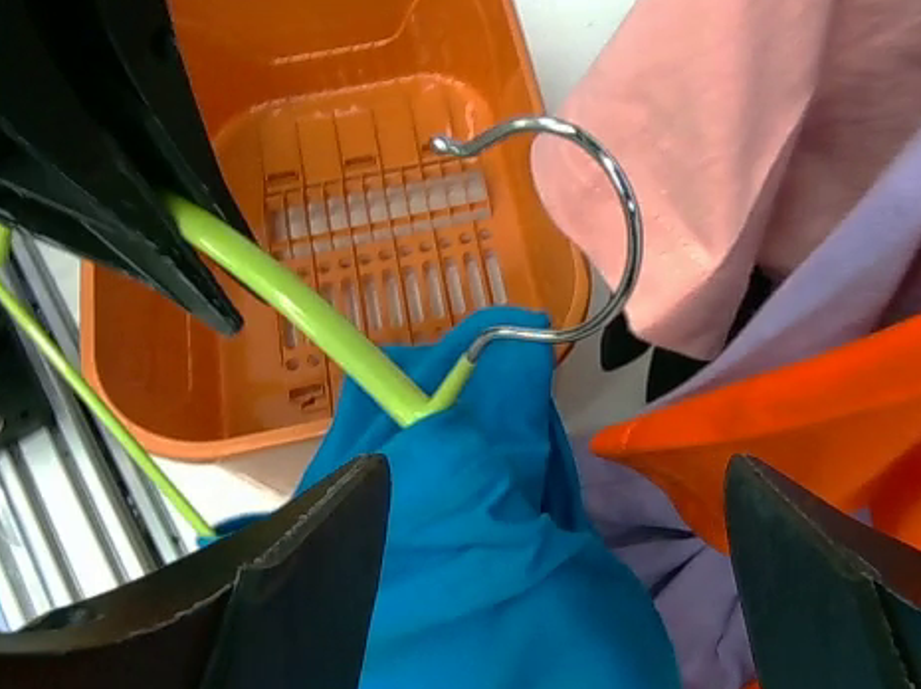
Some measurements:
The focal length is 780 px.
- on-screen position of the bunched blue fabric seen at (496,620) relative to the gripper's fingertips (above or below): Below
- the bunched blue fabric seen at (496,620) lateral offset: Left by 1.5 cm
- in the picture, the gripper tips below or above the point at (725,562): Above
